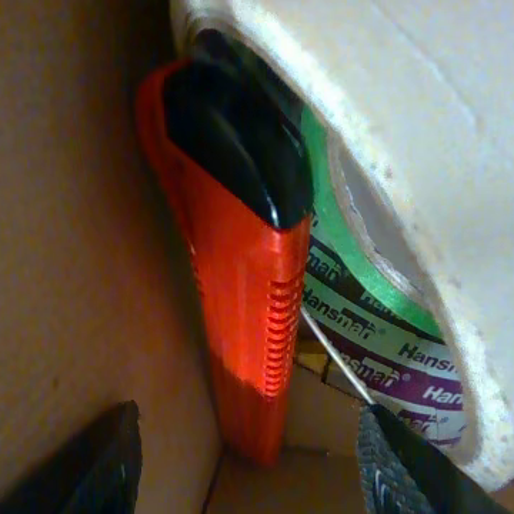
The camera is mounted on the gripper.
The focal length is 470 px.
Estimate the left/right move needed to align the gripper with the tape roll at (489, 100). In cm, please. Leave out the unit. Use signs: + is left.
-3.0
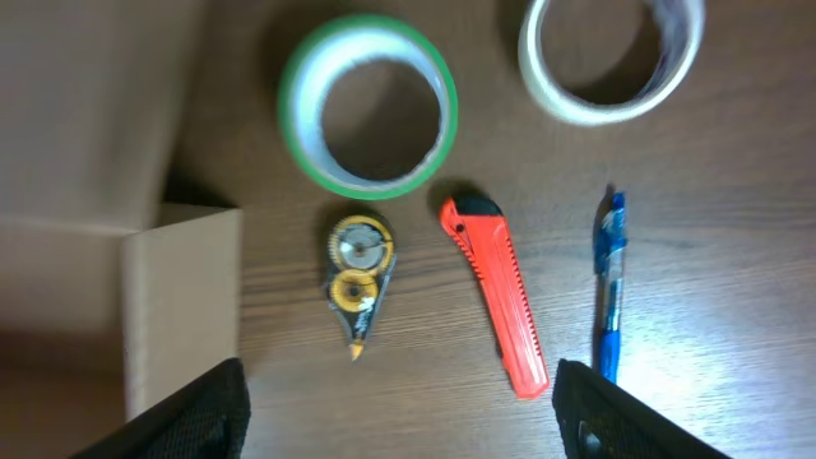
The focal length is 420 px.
Estimate the left/right move needed to align the gripper with the red box cutter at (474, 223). In cm, please. Leave out the unit. Positive means left.
-4.1
